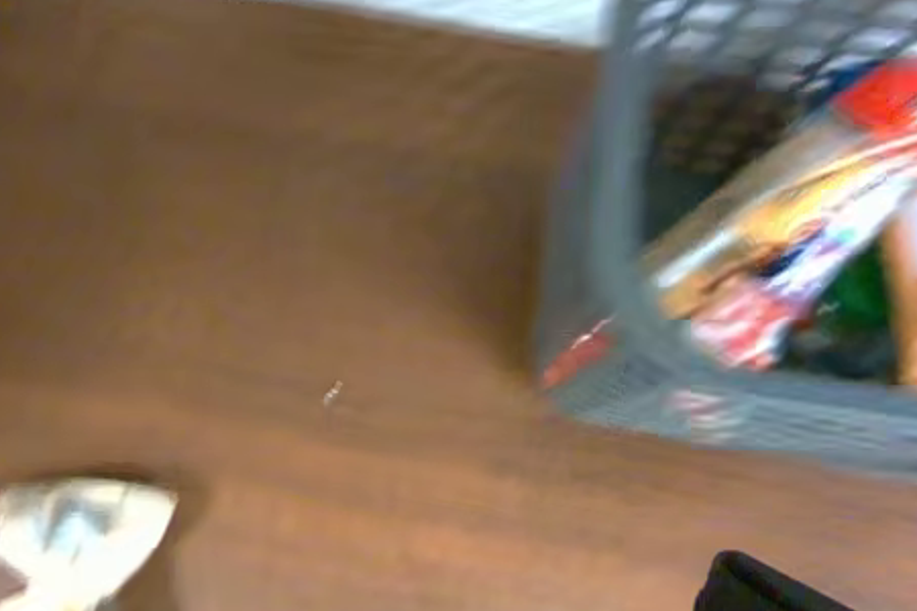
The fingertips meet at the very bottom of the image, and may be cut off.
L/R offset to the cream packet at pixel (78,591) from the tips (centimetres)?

left by 20

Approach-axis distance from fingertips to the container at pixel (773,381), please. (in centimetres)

16

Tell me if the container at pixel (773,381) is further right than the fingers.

yes

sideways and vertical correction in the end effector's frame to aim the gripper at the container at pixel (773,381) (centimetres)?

right by 16, then down by 5

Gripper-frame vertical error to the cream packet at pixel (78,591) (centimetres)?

down by 27

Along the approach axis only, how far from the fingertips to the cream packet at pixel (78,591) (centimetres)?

26

